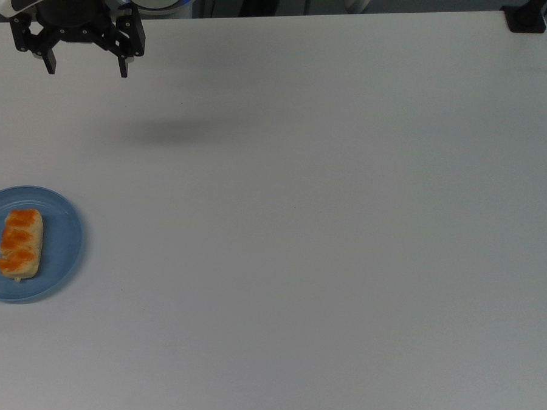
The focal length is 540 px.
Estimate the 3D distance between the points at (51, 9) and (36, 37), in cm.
10.8
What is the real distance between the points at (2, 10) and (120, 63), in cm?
19.1
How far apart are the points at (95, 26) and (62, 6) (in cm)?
6.5
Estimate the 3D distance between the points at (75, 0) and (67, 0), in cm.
0.9
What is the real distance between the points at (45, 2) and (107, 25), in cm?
8.0
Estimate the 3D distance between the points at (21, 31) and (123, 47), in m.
0.116
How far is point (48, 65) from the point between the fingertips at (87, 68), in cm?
4.9
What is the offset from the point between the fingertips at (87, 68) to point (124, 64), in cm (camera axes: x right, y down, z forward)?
5.0, 0.0, -2.0
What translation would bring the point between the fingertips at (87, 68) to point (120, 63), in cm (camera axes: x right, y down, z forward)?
4.6, 0.2, -3.0
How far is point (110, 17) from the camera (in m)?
0.603
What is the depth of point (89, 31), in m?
0.607
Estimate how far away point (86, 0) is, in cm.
55.1
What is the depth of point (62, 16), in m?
0.559
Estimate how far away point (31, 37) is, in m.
0.649
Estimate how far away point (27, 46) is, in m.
0.642
